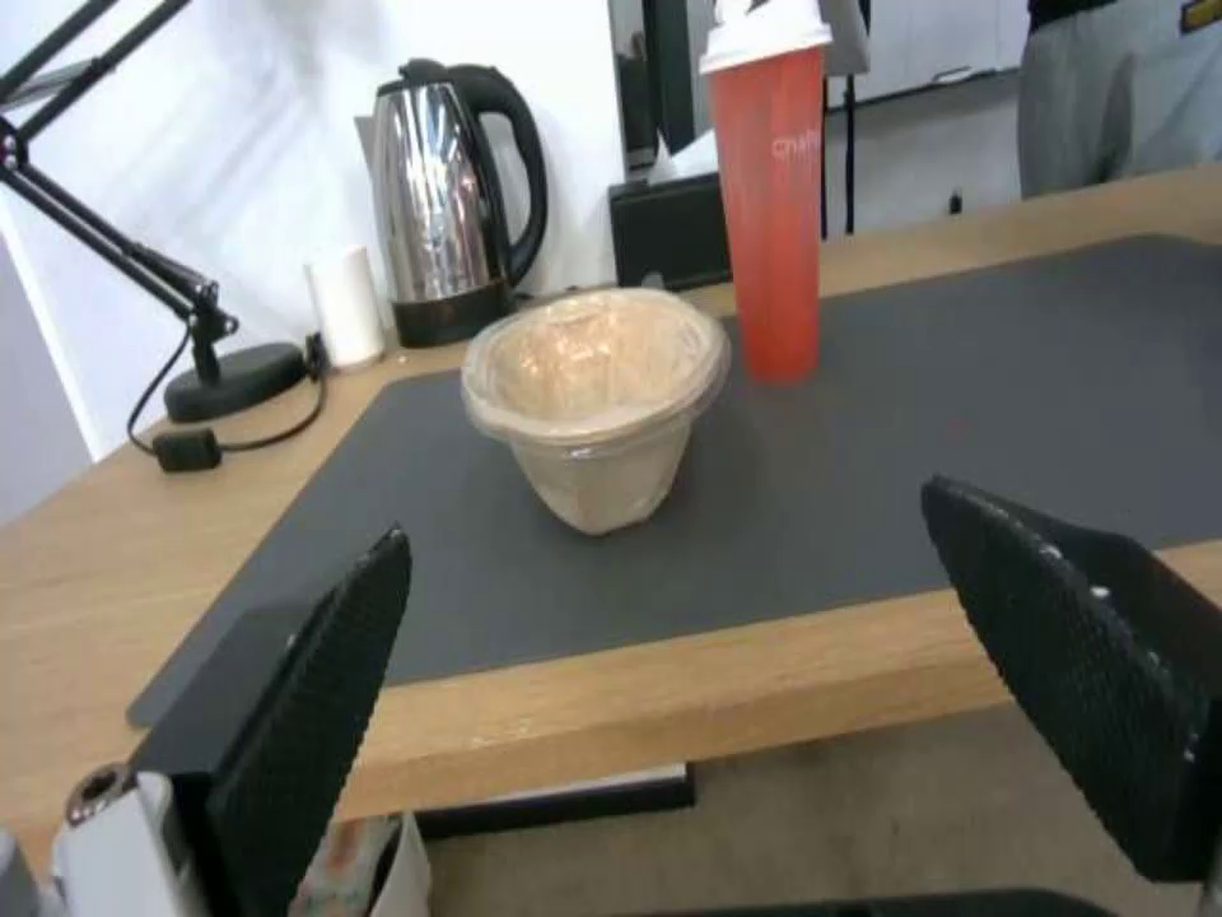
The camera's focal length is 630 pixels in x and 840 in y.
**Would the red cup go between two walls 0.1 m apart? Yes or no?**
Yes.

